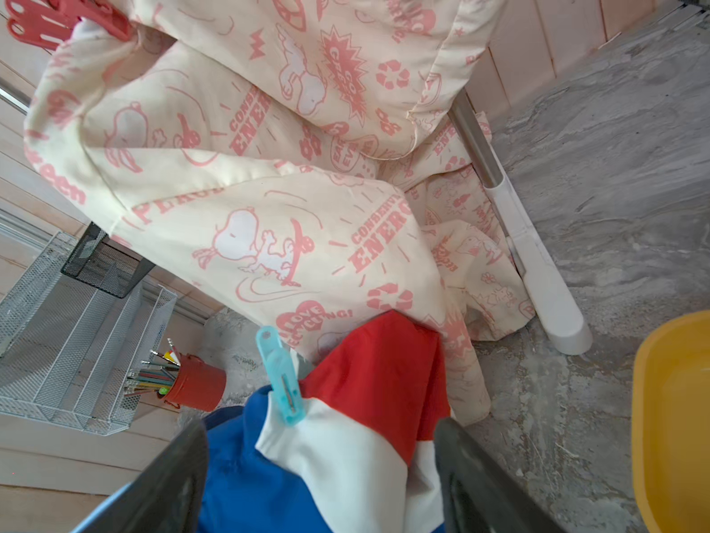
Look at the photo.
**distance left right from fingers to the yellow tub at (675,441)? Reply in plain English.**
Relative to the jaws, the side-to-side position of the yellow tub is 26.7 cm right.

**From the fingertips, how far forward (along the gripper axis) is the yellow tub? Reply in plain English.**
For the fingertips to be even with the yellow tub, the arm must advance 8.9 cm.

